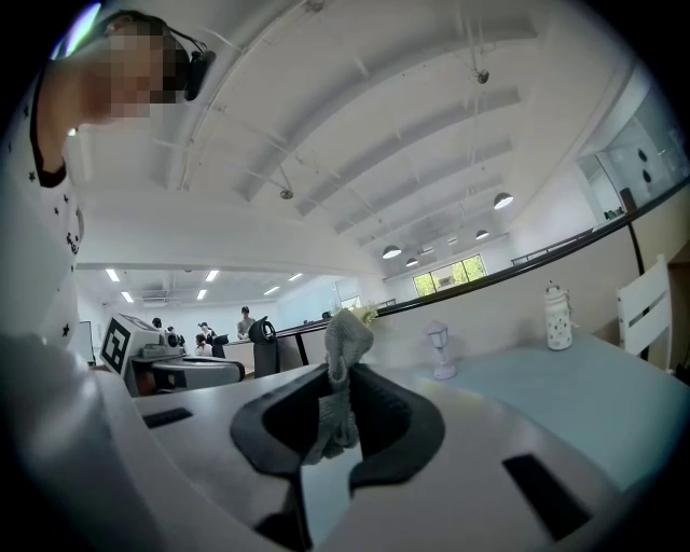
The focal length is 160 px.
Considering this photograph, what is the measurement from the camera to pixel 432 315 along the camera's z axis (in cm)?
56.3

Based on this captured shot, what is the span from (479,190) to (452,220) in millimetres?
1314

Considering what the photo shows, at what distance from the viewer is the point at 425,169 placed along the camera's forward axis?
3147mm

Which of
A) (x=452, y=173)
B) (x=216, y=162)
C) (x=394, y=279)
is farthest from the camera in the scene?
(x=394, y=279)

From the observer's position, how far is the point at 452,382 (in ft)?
1.275

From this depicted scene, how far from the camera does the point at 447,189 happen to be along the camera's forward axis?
12.200 feet

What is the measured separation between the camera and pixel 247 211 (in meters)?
2.627

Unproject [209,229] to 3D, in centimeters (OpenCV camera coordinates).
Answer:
(-216.4, -81.1, 205.3)

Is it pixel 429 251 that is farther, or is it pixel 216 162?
pixel 429 251

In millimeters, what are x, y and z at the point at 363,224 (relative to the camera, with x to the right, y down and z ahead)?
(503, -1644, 4632)

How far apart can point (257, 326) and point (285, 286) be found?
4767 millimetres

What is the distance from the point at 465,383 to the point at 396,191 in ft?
14.438

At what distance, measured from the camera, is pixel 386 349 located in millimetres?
662

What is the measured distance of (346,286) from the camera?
5.284 meters

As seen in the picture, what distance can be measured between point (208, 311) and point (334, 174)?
5.433 m

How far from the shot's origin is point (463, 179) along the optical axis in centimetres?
333.7

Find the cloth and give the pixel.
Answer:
(339, 377)

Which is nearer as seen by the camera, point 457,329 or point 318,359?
point 457,329
